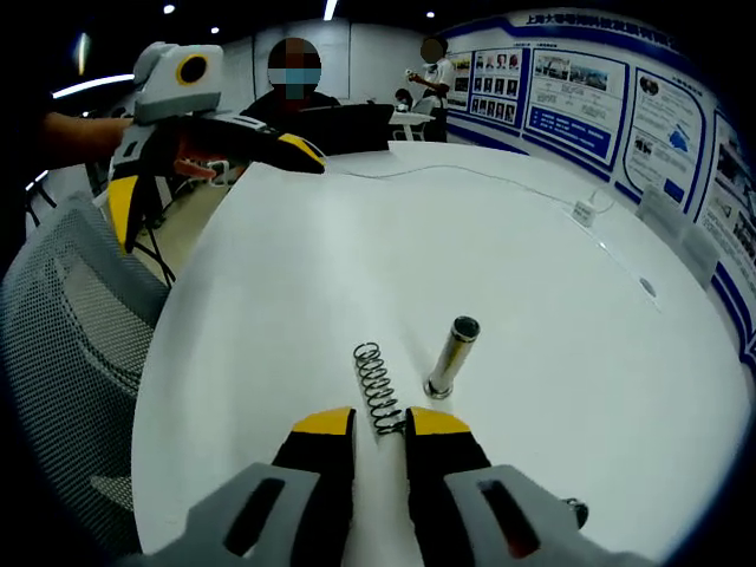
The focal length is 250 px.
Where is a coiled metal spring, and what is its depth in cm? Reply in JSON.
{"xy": [376, 388], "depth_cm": 13.0}
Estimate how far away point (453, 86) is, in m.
2.85
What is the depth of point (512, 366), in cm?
14.2
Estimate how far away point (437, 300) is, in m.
0.18
